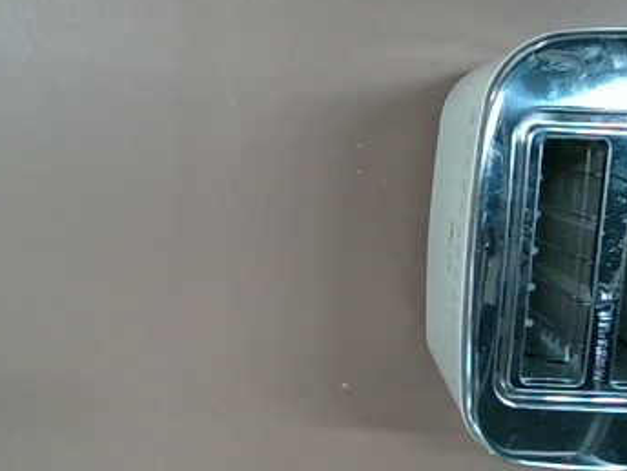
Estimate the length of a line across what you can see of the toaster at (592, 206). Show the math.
Actual span: about 24.4 cm
Edge pixels: (571, 468), (607, 29)
Apparent span = sqrt((607 - 571)^2 + (468 - 29)^2) = 440 px
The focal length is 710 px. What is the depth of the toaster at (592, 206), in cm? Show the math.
Distance from the camera = focal length * actual span / apparent span = 710 * 24.4 / 440 = 39.4 cm
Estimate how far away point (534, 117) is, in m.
0.373
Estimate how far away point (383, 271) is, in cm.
57.4
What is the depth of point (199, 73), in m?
0.549
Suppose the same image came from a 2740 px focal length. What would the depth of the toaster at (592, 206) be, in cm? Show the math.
Distance from the camera = focal length * actual span / apparent span = 2740 * 24.4 / 440 = 151.9 cm
